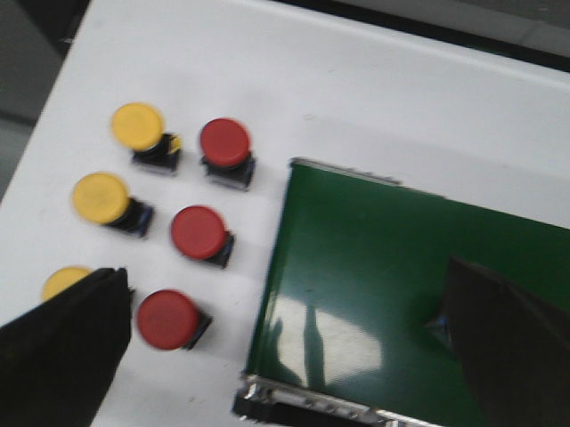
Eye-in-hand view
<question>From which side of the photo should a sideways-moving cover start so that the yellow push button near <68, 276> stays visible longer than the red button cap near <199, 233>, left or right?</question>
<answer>right</answer>
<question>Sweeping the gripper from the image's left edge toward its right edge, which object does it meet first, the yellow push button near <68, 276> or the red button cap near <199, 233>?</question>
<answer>the yellow push button</answer>
